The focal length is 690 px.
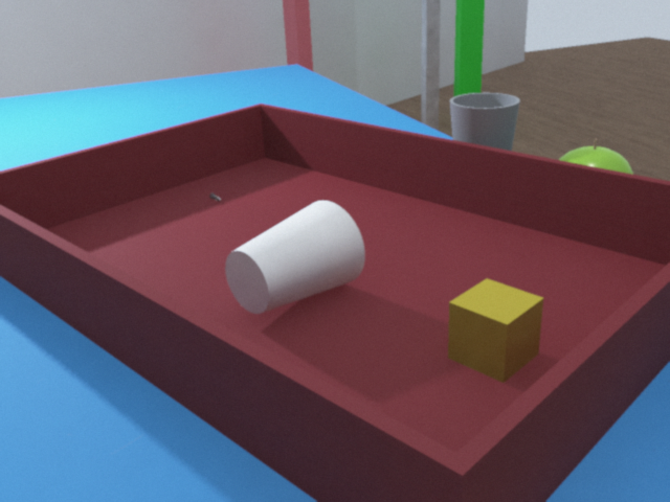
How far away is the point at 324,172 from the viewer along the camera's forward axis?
0.867m

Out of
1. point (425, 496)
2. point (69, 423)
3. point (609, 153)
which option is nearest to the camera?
point (425, 496)

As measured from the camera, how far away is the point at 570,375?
0.342m

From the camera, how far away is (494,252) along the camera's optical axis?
637mm

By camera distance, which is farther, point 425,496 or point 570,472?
point 570,472

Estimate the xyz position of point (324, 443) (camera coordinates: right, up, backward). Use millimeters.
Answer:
(-6, -98, -349)

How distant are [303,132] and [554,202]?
34.6 centimetres

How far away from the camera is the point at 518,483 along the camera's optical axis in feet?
1.083

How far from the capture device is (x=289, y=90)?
4.433 feet

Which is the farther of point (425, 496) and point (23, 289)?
point (23, 289)

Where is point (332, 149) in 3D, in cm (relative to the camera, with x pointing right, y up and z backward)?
(-0.3, 12.5, -84.2)

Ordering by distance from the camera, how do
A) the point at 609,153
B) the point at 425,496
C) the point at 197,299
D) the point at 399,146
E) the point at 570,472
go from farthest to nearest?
the point at 399,146, the point at 609,153, the point at 197,299, the point at 570,472, the point at 425,496

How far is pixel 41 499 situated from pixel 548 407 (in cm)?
28.0

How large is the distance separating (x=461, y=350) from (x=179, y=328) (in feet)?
0.627

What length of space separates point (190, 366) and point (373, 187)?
1.421 feet

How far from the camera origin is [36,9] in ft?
8.468

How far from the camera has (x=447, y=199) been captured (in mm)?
742

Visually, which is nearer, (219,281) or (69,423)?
(69,423)

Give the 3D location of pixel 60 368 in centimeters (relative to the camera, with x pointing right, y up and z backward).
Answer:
(-20.1, -8.6, -50.3)

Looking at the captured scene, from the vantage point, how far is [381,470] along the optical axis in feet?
1.054

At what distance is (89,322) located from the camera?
52.5cm

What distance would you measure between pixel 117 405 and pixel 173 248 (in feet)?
0.807

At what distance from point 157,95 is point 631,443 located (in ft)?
3.867
